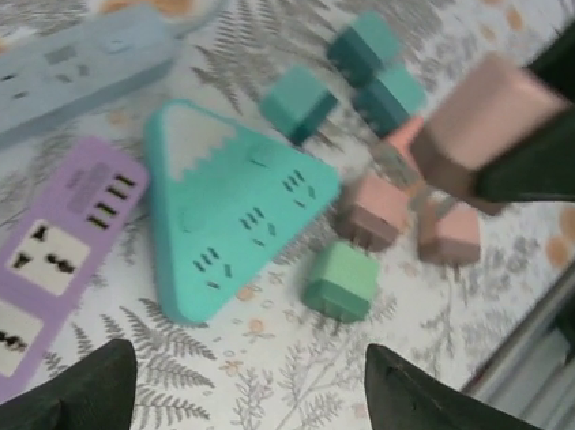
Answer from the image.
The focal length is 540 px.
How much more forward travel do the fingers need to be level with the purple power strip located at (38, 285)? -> 10.4 cm.
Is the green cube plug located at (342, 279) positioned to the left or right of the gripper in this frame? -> Right.
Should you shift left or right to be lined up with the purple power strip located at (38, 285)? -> Left.
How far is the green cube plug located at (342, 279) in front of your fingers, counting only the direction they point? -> 15.5 cm.
